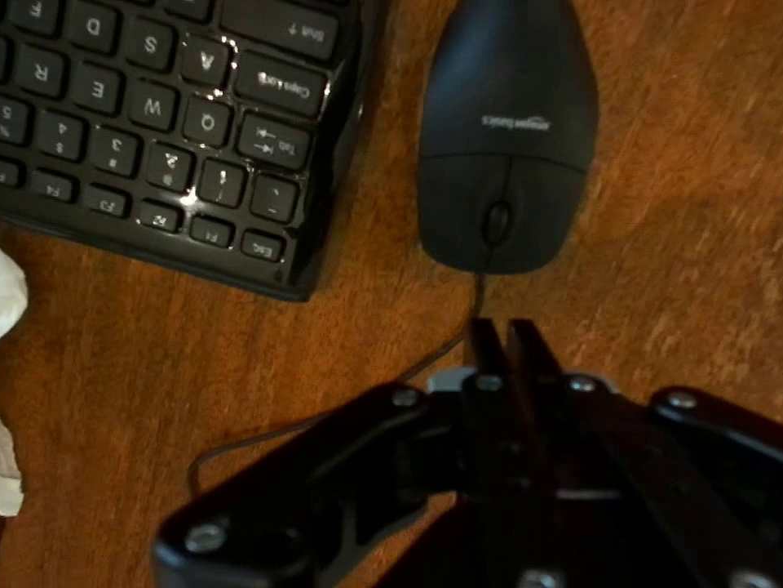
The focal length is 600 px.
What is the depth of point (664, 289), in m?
0.248
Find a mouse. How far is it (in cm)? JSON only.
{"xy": [506, 98], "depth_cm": 19.6}
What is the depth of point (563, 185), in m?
0.208
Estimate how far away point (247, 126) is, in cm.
20.5
